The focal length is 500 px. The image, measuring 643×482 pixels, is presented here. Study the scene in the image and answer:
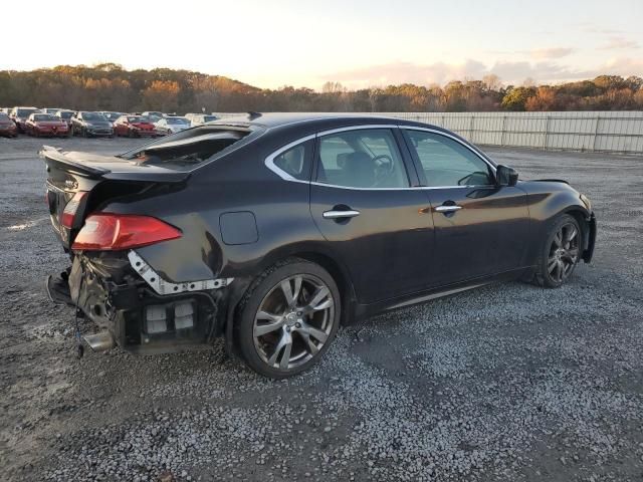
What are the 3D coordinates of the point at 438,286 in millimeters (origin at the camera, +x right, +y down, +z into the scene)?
(921, 360, 3969)

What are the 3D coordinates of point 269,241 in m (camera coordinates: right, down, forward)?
(-0.31, 0.00, 2.99)

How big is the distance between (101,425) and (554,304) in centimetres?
383

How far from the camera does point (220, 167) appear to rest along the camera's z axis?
2.97 meters

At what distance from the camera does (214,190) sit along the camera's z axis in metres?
2.88

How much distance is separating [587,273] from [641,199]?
22.5 feet

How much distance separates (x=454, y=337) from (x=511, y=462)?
1.42m

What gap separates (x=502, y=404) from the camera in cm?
302

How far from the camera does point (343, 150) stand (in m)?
3.57

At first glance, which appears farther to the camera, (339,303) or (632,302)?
(632,302)

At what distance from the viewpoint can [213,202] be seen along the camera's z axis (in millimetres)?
2846

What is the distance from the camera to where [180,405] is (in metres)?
2.95

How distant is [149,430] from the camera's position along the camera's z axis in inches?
107

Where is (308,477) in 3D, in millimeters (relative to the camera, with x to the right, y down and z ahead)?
(-60, 1123, 2395)

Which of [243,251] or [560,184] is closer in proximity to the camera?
[243,251]

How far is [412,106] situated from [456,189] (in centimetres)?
7111

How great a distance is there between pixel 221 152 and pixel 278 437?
1.70 meters

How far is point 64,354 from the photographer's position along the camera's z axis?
3.49 meters

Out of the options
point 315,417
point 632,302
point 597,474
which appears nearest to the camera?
point 597,474

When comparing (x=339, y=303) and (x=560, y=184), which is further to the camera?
(x=560, y=184)

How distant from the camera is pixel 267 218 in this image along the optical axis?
9.86ft

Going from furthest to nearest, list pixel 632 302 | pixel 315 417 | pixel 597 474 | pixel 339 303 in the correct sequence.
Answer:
pixel 632 302, pixel 339 303, pixel 315 417, pixel 597 474

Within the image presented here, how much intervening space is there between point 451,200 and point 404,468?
6.99ft
